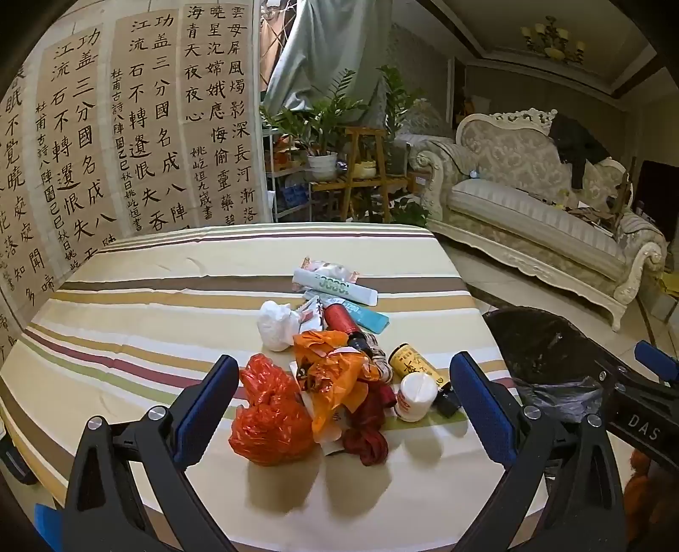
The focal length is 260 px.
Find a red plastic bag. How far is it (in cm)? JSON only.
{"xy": [270, 432], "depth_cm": 12.7}
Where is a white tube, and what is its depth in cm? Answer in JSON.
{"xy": [307, 278], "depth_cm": 27.4}
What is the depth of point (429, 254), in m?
0.371
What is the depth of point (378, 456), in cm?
13.3
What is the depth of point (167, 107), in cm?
59.4
